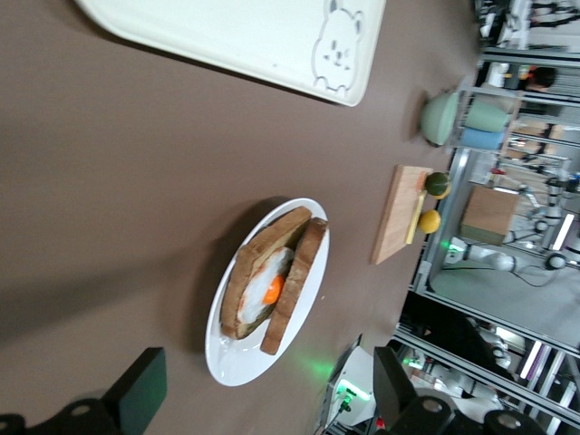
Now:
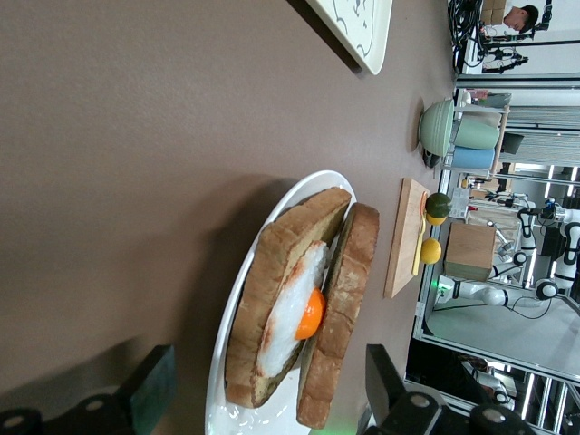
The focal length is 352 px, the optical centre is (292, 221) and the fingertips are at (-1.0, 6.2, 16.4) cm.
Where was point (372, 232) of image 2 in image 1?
[315, 245]
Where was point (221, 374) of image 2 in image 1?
[217, 320]
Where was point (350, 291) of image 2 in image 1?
[296, 280]
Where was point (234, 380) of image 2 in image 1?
[225, 323]
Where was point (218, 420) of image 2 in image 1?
[215, 344]
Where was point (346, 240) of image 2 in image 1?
[298, 249]
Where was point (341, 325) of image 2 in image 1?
[289, 299]
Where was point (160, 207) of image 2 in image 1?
[186, 233]
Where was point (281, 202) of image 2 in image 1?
[255, 228]
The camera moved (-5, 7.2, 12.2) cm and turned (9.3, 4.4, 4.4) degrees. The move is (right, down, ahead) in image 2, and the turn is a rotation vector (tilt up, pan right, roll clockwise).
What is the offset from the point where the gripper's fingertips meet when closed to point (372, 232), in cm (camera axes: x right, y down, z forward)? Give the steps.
Match in image 1: (315, 245)
Lens distortion: small
With the camera's turn undone = (315, 245) rotated by (-9.3, -4.4, -4.4) degrees = (292, 303)
Parallax in x = 292 - 372 = -80 px
Pixels from centre = 292 - 292 = 0 px
Depth = (focal length × move right - pixels from centre × move ahead) / parallax = (352 × (-5) - 0 × 12.2) / (-80) = (-1760 - 0) / (-80) = -1760 / (-80) = 22.0 cm
Right of the camera = (x - centre x) × depth / focal length = (372 - 292) × 22.0 / 352 = 5.0 cm
Down from the camera = (y - centre y) × depth / focal length = (232 - 221) × 22.0 / 352 = 0.7 cm
From the fingertips = (right, down, depth) - fingertips = (5.0, 0.7, 22.0) - (-1.0, 6.2, 16.4) = (6.0, -5.5, 5.6) cm
If I closed now, would that point be between the fingertips? no
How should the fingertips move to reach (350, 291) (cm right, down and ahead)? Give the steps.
Match in image 1: (296, 280)
Lens distortion: small
With the camera's turn undone = (296, 280) rotated by (-9.3, -4.4, -4.4) degrees = (275, 342)
Parallax in x = 275 - 350 = -75 px
Pixels from centre = 275 - 292 = -17 px
Depth = (focal length × move right - pixels from centre × move ahead) / parallax = (352 × (-5) - (-17) × 12.2) / (-75) = (-1760 - (-207.4)) / (-75) = -1552.6 / (-75) = 20.7 cm
Right of the camera = (x - centre x) × depth / focal length = (350 - 292) × 20.7 / 352 = 3.4 cm
Down from the camera = (y - centre y) × depth / focal length = (291 - 221) × 20.7 / 352 = 4.1 cm
From the fingertips = (right, down, depth) - fingertips = (3.4, 4.1, 20.7) - (-1.0, 6.2, 16.4) = (4.4, -2.1, 4.3) cm
If I closed now, would that point be between the fingertips? no
